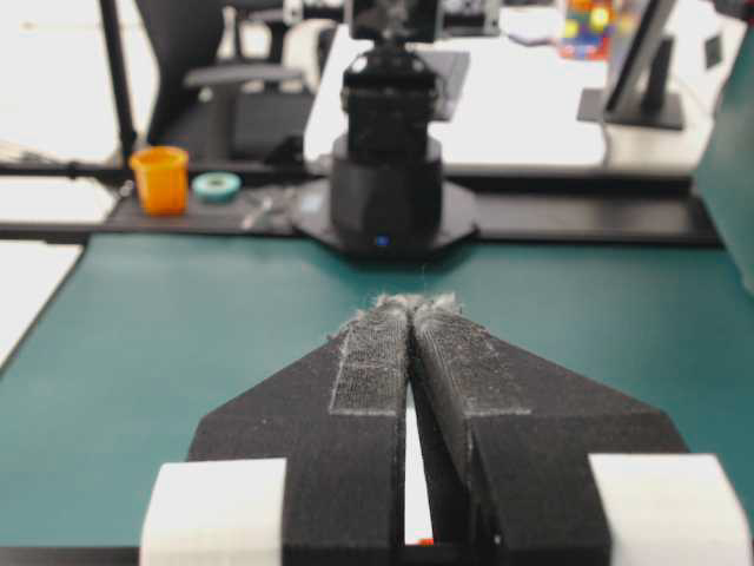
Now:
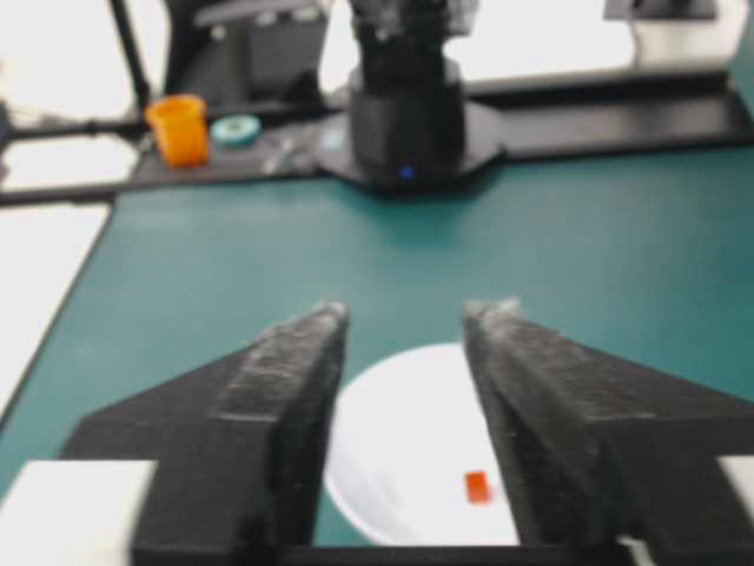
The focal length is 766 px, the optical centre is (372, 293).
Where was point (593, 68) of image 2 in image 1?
[565, 163]
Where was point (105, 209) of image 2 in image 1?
[77, 249]
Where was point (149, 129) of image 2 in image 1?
[130, 176]
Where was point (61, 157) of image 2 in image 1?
[39, 194]
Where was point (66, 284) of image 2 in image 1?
[30, 318]
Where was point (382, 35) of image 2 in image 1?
[370, 108]
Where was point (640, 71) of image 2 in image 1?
[609, 170]
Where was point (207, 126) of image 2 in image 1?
[189, 179]
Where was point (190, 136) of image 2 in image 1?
[171, 186]
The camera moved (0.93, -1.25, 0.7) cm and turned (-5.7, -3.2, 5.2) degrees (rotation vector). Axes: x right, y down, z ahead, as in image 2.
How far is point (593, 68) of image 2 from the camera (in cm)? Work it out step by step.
Match in image 1: (565, 163)
Lens distortion: small
With the camera's turn undone = (565, 163) rotated by (5.7, 3.2, -5.2) degrees = (600, 61)
Shift in x = 600 - 593 = 7 px, too small to triangulate
Estimated depth ≈ 90.9 cm
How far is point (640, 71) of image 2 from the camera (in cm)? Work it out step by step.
Match in image 1: (609, 170)
Lens distortion: small
With the camera's turn undone = (609, 170) rotated by (5.7, 3.2, -5.2) degrees = (647, 63)
Shift in y = 63 - 71 = -8 px, too small to triangulate
Estimated depth ≈ 88.8 cm
